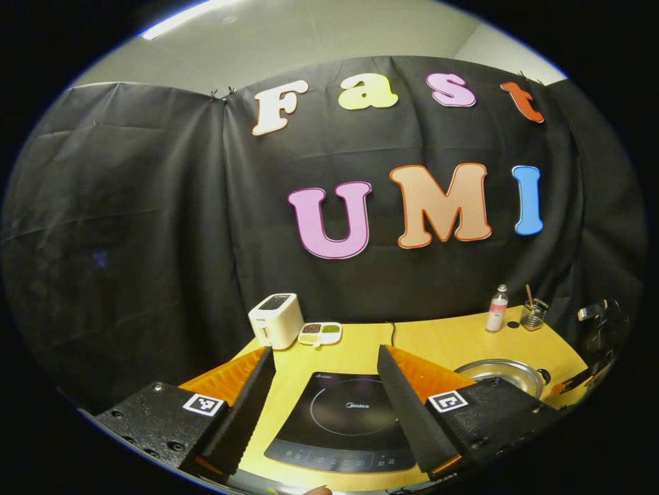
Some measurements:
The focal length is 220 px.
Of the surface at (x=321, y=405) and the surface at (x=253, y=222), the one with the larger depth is the surface at (x=253, y=222).
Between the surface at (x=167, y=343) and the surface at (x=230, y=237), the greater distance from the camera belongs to the surface at (x=230, y=237).
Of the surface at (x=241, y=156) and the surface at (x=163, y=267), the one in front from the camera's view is the surface at (x=163, y=267).
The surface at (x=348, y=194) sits 73.8 cm from the camera.
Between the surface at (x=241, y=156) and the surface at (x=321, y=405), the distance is 102.8 cm.
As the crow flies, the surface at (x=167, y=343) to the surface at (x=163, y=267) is 32.5 cm.
